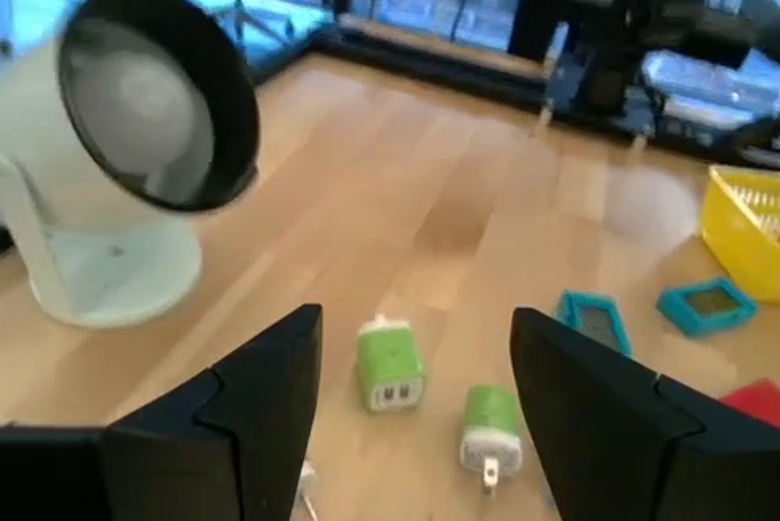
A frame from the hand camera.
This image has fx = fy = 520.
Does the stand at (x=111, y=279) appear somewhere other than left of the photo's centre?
no

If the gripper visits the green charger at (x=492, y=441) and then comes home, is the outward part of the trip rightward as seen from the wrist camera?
yes

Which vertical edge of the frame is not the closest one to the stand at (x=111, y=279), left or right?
right

